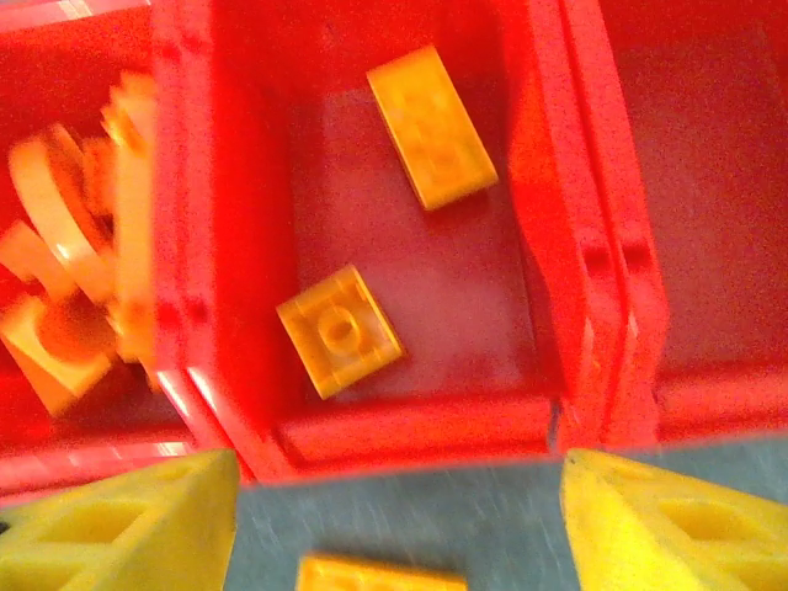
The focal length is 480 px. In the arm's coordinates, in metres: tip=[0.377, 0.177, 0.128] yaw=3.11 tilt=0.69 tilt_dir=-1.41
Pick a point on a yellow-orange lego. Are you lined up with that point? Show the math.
Yellow-orange lego: at (321, 573)
Where the gripper would land, going straight down: (432, 441)
Gap right in the image ≈ -0.045 m
Gap up in the image ≈ -0.051 m
Image right, in the arm's axes = (cos(yaw), sin(yaw)) = (cos(3.11), sin(3.11)) = (-1.000, 0.032)
Image up, in the arm's axes = (-sin(yaw), cos(yaw)) = (-0.032, -1.000)
Move = gap right · image right + gap up · image up = -0.045 · (-1.000, 0.032) + (-0.051) · (-0.032, -1.000) = (0.047, 0.050) m
Goal = tip + move = (0.377, 0.177) + (0.047, 0.050) = (0.424, 0.227) m
Distance to move = √(0.047² + 0.050²) = 0.069 m
Lined up (within 0.02 m)? 0.069 ≥ 0.02, so no
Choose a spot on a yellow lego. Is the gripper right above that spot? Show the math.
Yellow lego: at (445, 156)
Where the gripper would land, going straight down: (432, 441)
Gap right in the image ≈ 0.006 m
Gap up in the image ≈ 0.109 m
Image right, in the arm's axes = (cos(yaw), sin(yaw)) = (cos(3.11), sin(3.11)) = (-1.000, 0.032)
Image up, in the arm's axes = (-sin(yaw), cos(yaw)) = (-0.032, -1.000)
Move = gap right · image right + gap up · image up = 0.006 · (-1.000, 0.032) + 0.109 · (-0.032, -1.000) = (-0.009, -0.109) m
Goal = tip + move = (0.377, 0.177) + (-0.009, -0.109) = (0.368, 0.068) m
Distance to move = √((-0.009)² + (-0.109)²) = 0.109 m
Lined up (within 0.02 m)? 0.109 ≥ 0.02, so no
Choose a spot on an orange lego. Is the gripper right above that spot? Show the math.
Orange lego: at (26, 255)
Where the gripper would land, going straight down: (432, 441)
Gap right in the image ≈ -0.162 m
Gap up in the image ≈ 0.070 m
Image right, in the arm's axes = (cos(yaw), sin(yaw)) = (cos(3.11), sin(3.11)) = (-1.000, 0.032)
Image up, in the arm's axes = (-sin(yaw), cos(yaw)) = (-0.032, -1.000)
Move = gap right · image right + gap up · image up = -0.162 · (-1.000, 0.032) + 0.070 · (-0.032, -1.000) = (0.160, -0.075) m
Goal = tip + move = (0.377, 0.177) + (0.160, -0.075) = (0.537, 0.102) m
Distance to move = √(0.160² + (-0.075)²) = 0.177 m
Lined up (within 0.02 m)? 0.177 ≥ 0.02, so no
